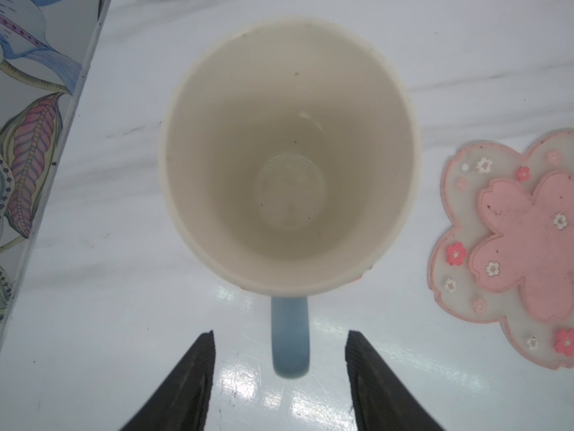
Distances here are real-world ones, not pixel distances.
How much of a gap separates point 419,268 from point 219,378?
0.163 meters

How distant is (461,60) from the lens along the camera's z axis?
7.13 inches

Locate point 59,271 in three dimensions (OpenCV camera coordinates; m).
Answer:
(-0.176, 0.041, 0.184)

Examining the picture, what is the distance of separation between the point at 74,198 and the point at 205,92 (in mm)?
174

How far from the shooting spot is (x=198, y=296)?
181 millimetres

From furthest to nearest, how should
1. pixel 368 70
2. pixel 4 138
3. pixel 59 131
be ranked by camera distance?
pixel 59 131, pixel 4 138, pixel 368 70

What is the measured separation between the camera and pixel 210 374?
0.299 feet

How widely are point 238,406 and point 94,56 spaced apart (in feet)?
0.909

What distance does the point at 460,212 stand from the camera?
17.7cm

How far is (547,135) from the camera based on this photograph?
0.178 metres

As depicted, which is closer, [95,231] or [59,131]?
[95,231]

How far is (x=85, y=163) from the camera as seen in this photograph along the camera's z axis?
0.186 meters

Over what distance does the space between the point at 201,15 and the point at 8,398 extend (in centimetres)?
31.4

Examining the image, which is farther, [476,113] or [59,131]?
[59,131]

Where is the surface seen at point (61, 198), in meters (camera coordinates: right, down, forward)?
(-0.177, -0.012, 0.186)

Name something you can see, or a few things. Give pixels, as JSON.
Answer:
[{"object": "light blue ceramic mug", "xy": [287, 148]}]

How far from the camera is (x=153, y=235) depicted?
183 mm

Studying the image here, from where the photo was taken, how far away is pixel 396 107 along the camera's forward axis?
0.245ft
